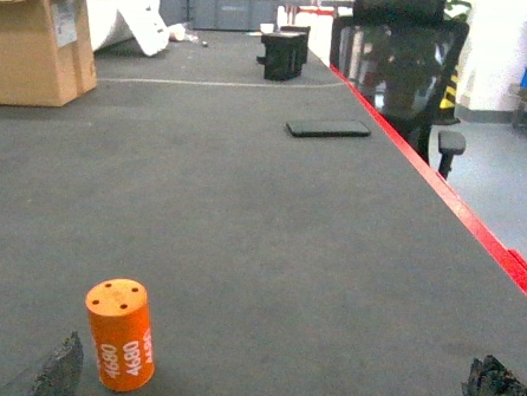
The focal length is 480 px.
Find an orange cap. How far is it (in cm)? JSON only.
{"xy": [119, 336], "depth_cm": 34.5}
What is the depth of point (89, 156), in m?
0.862
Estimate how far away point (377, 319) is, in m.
0.465
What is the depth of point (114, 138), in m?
0.955
